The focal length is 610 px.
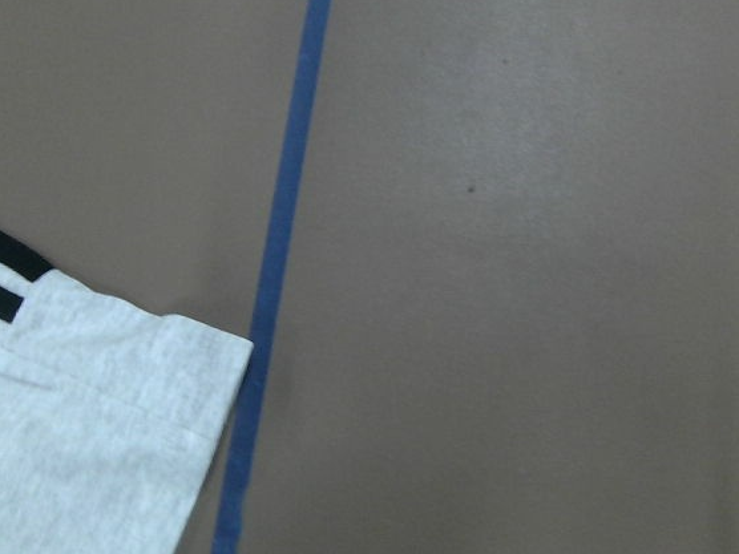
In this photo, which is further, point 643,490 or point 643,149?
point 643,149

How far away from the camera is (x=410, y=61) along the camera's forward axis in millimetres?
265

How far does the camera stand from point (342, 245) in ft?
0.821

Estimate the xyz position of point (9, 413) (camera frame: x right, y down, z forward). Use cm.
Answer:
(-14.2, 5.4, 24.4)

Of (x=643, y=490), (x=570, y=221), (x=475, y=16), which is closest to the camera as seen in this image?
(x=643, y=490)

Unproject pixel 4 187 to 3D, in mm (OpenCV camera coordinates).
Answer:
(-156, -38, 266)

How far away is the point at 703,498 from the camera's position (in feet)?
0.729

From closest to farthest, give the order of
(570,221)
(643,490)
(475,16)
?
(643,490)
(570,221)
(475,16)

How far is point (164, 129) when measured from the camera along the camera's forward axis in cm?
26.6

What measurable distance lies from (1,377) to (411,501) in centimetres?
16.9

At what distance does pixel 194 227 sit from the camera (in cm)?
25.6

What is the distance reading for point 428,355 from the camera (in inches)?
9.42

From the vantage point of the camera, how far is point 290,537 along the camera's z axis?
229 mm

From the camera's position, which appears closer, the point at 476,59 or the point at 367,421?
the point at 367,421

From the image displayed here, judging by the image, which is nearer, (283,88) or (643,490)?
(643,490)

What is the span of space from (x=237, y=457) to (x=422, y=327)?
0.087m

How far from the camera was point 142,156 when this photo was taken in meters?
0.264

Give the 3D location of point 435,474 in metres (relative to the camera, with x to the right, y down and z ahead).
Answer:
(0.025, 0.074, 0.230)

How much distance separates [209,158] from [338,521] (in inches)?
6.12

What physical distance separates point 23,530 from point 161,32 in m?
0.213

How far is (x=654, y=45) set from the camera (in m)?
0.259

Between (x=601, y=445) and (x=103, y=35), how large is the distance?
272mm

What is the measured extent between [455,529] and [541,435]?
0.047 meters
